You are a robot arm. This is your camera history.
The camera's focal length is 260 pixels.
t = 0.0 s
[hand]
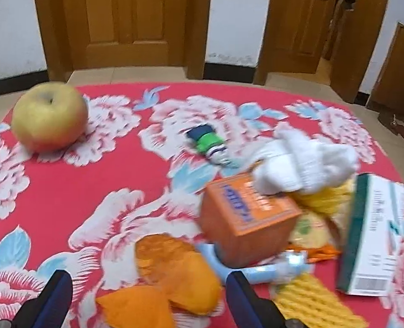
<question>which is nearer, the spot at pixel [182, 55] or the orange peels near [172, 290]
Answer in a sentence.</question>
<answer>Pretty sure it's the orange peels near [172, 290].</answer>
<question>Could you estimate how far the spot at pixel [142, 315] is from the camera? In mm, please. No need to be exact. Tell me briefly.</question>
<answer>Around 121mm.</answer>
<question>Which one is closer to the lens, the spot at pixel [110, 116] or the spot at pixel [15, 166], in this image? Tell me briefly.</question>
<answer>The spot at pixel [15, 166], I think.</answer>
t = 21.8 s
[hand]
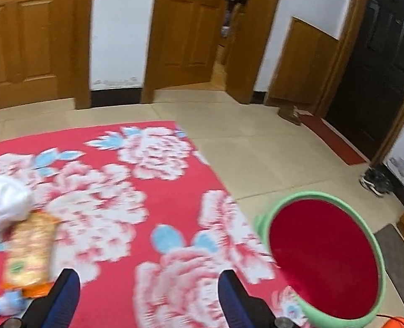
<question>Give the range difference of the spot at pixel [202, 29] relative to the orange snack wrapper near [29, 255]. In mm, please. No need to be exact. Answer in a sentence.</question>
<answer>The spot at pixel [202, 29] sits 1816mm further back.</answer>
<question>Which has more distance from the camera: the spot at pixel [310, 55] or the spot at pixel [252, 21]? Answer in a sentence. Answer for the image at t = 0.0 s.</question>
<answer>The spot at pixel [310, 55] sits farther back.</answer>
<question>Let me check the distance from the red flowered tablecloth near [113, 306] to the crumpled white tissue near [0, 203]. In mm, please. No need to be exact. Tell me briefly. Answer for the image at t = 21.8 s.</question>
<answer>Around 143mm, point to point.</answer>
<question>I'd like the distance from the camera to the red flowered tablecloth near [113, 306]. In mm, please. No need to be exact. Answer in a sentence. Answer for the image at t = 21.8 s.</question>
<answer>I'd say 185mm.</answer>
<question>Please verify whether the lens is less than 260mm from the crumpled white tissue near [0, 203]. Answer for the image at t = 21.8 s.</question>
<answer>yes</answer>
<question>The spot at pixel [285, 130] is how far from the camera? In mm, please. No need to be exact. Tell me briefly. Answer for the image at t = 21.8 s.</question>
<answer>Somewhere near 1983mm.</answer>
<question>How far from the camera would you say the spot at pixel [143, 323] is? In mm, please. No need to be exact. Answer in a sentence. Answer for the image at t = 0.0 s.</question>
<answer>I'd estimate 118mm.</answer>
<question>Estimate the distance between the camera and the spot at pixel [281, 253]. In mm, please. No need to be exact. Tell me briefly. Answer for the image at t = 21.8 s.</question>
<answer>Looks like 505mm.</answer>
